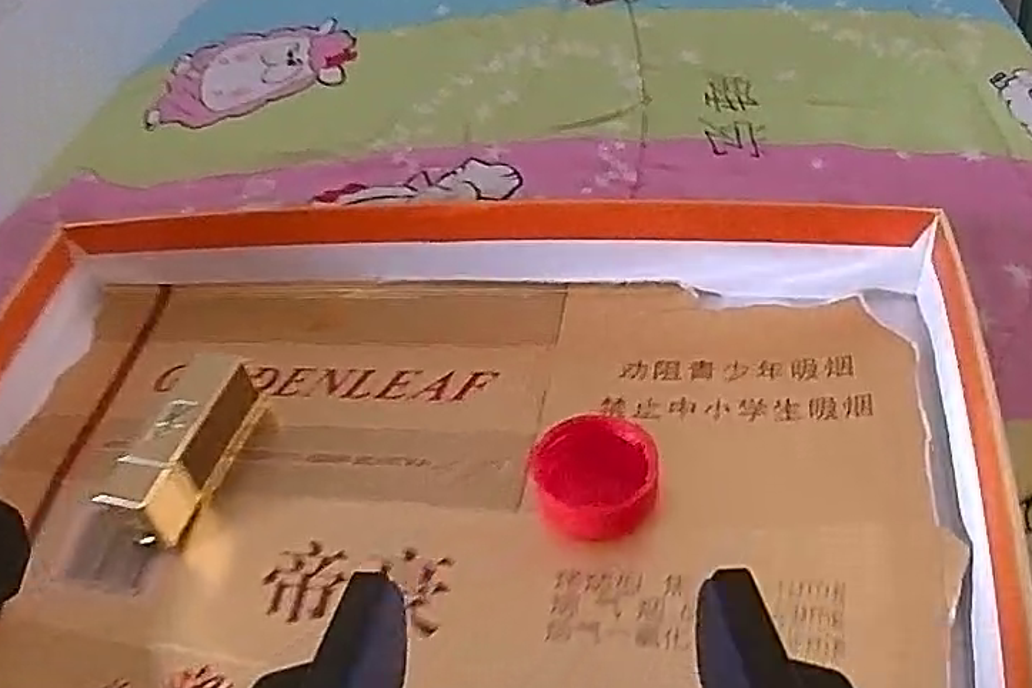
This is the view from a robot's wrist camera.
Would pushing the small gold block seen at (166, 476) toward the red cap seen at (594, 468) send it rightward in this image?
yes

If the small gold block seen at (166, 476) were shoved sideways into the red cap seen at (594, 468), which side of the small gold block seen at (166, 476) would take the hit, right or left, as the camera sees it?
right

